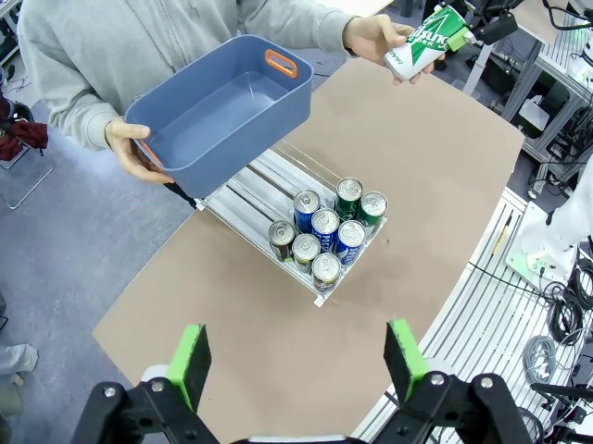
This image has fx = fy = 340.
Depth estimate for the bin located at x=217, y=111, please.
23.0 in
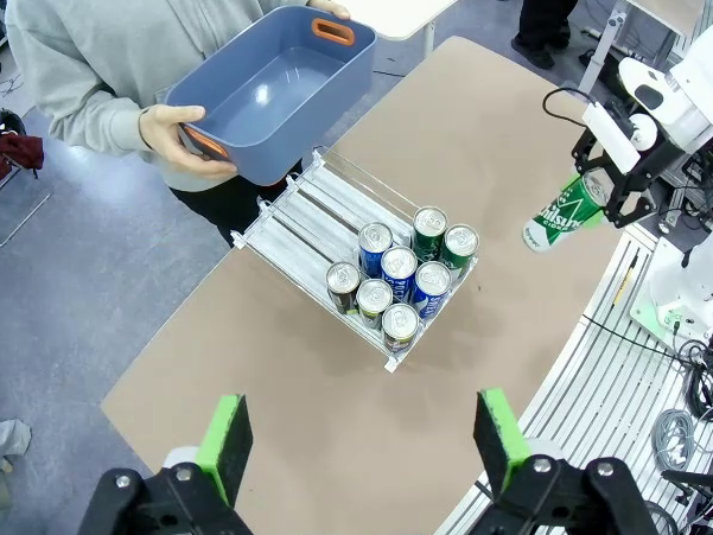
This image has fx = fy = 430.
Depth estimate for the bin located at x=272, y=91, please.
26.1 in
